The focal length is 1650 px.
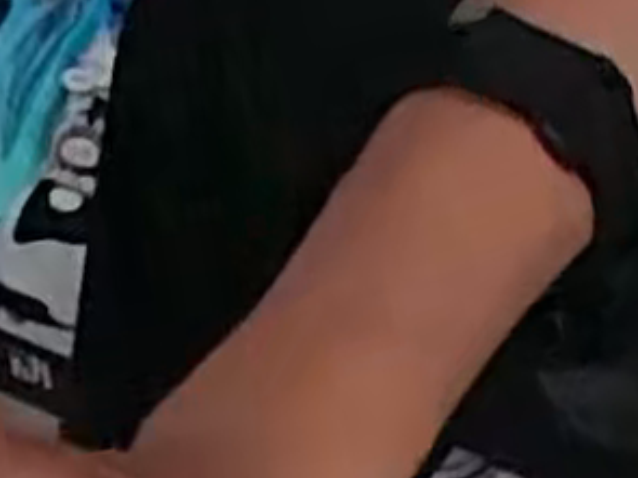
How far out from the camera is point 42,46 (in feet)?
3.252

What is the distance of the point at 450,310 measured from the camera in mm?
353

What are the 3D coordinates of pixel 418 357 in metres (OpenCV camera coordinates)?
(0.021, 0.025, 0.349)

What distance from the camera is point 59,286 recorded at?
902 millimetres

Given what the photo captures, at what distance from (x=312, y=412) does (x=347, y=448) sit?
0.011 m

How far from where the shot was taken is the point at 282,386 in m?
0.332

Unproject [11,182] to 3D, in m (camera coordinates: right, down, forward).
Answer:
(-0.180, -0.033, 0.983)

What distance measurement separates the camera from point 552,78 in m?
0.365

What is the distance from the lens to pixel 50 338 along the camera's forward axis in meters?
0.946

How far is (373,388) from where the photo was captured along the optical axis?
0.343m

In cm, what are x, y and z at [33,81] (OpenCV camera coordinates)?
(-16.9, -9.4, 99.0)

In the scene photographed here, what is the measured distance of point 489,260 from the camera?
1.171ft

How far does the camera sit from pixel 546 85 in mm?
365
